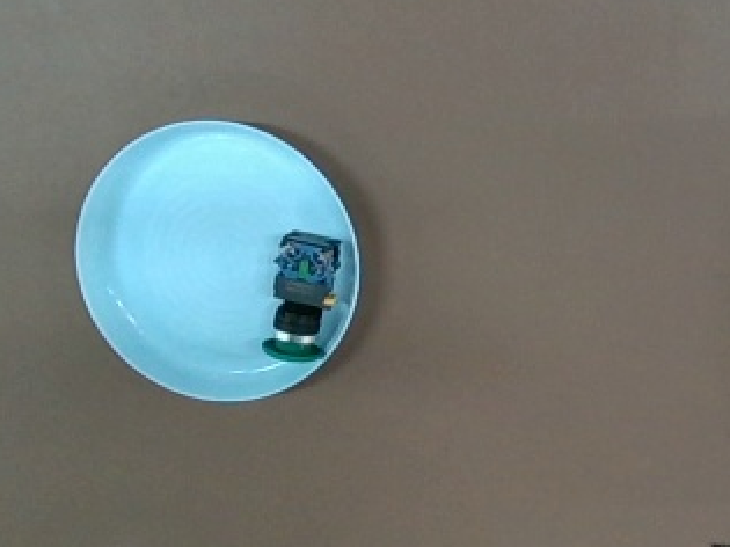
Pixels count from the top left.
Find out if the spot at 133,318 is farther than 30 cm from the camera
(yes/no)
Yes.
Distance of the spot at 406,35 from camera < 30 cm? (yes/no)
No.
Using depth, how far is the spot at 413,392 from the spot at 406,35? [cm] Use a full sentence.
Measured in 3D, the distance from the spot at 413,392 to the spot at 406,35 is 23.3 cm.
Is it more than 20 cm from the camera to the spot at 360,61? (yes/no)
Yes.
What's the camera's distance to the spot at 640,339? [cm] Use a full sentence.
Measured from the camera, the spot at 640,339 is 56.6 cm away.
